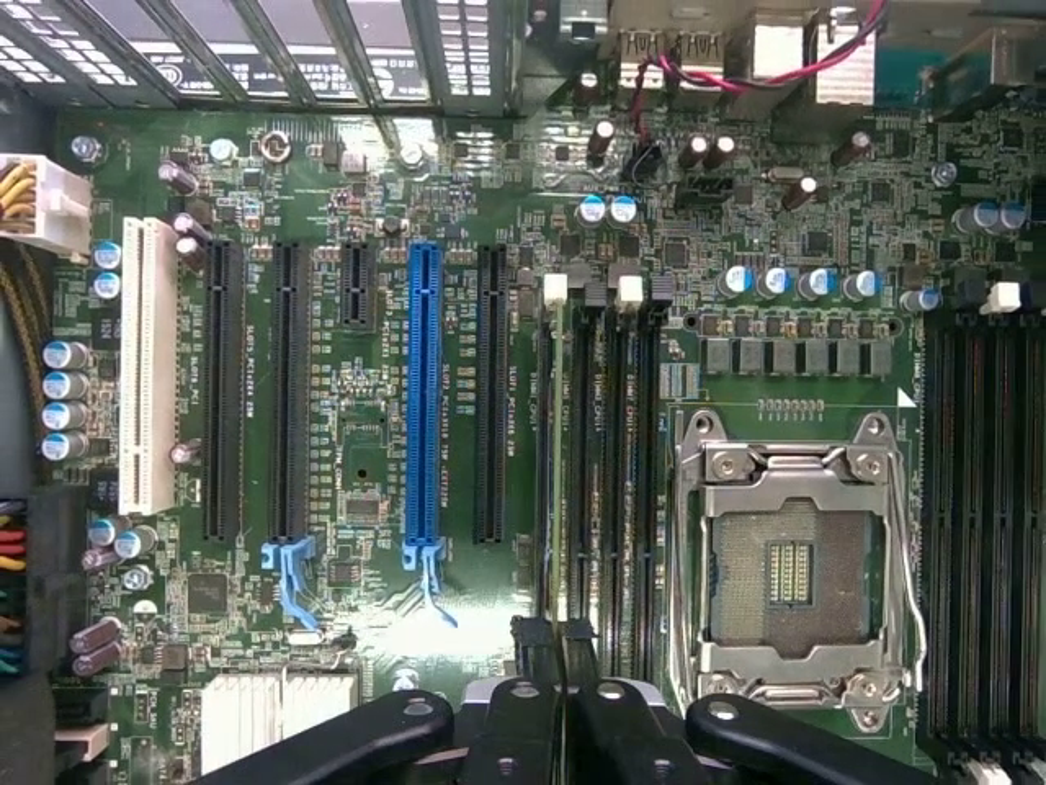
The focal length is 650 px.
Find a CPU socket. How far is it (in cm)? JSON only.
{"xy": [793, 614], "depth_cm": 20.3}
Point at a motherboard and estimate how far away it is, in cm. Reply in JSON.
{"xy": [466, 376], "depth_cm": 20.1}
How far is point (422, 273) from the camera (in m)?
0.192
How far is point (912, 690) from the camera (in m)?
0.205
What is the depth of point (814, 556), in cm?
20.3
